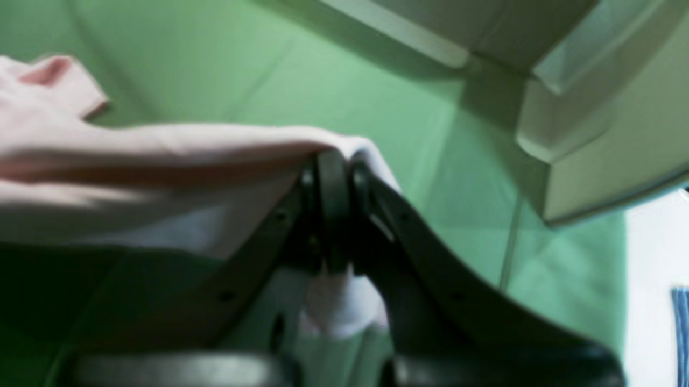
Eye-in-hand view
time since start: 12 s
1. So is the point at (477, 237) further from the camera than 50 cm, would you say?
No.
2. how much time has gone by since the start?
12 seconds have gone by since the start.
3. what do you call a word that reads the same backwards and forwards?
a palindrome
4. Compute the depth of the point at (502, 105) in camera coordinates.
About 48.3 cm.
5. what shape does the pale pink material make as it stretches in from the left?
a long, loose strip
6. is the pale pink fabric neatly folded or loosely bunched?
it's loosely bunched, not neatly folded.
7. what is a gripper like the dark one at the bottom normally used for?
it's used for grabbing and holding things.
